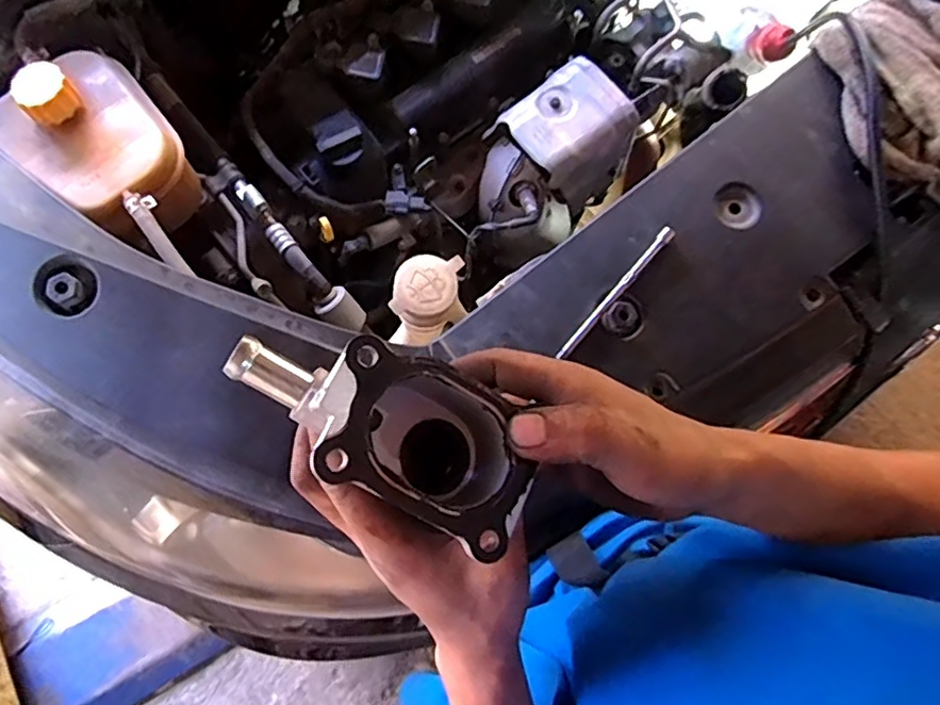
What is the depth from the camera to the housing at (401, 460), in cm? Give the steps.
Edge pixels: (234, 346), (528, 496)
Physical span parallel to the image plane ≈ 14.2 cm
Span in the image = sqrt((528 - 234)^2 + (496 - 346)^2) = 330 px
Focal length ≈ 620 px
Distance from the camera = focal length * physical span / span in the image = 620 * 14.2 / 330 = 26.7 cm
